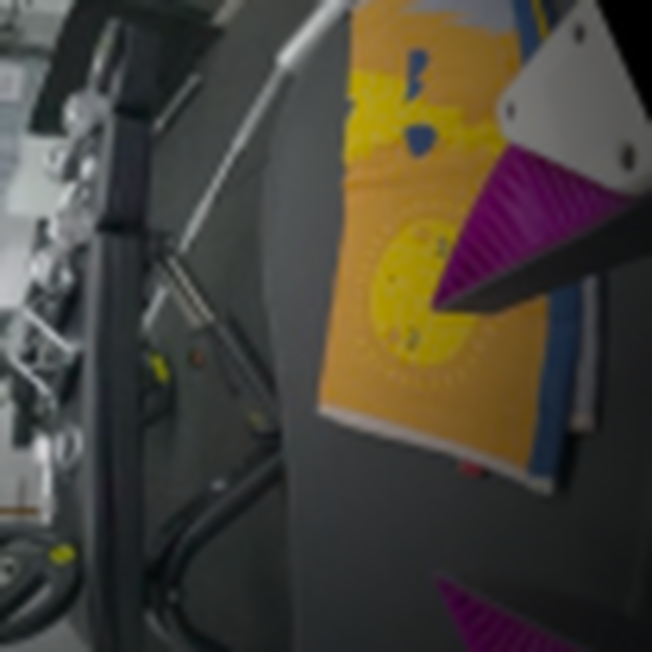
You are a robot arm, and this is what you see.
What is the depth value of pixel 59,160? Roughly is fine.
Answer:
Around 998 mm
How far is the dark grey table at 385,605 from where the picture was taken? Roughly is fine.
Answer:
Around 309 mm
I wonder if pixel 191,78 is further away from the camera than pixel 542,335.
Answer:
Yep
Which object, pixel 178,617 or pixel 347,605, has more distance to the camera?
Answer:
Pixel 178,617
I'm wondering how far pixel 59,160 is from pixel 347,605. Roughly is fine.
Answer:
Around 1017 mm
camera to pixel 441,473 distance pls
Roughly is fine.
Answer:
Around 299 mm
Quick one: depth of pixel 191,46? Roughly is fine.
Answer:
Around 2384 mm
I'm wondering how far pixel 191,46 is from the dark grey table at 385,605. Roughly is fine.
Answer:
Around 2677 mm
